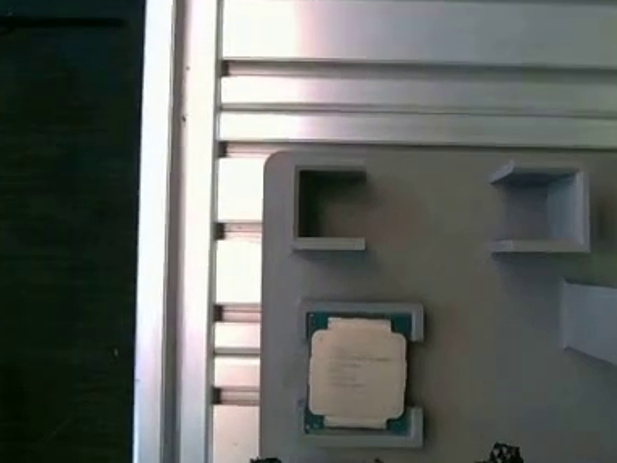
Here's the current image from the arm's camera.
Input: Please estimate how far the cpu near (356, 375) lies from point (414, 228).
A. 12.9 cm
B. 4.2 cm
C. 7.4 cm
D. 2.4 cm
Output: C
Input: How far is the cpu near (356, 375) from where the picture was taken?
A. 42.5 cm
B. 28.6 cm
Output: B
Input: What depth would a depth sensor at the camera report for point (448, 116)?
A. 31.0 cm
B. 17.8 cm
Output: A
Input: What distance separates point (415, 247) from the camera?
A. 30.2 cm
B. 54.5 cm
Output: A
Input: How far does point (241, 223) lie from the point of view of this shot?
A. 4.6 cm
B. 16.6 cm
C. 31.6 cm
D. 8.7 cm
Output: C
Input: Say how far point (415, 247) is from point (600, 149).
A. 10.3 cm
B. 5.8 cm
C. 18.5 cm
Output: A
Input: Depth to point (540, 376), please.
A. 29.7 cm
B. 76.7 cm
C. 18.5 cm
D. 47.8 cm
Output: A
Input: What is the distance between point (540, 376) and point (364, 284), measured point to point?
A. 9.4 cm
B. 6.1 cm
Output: A
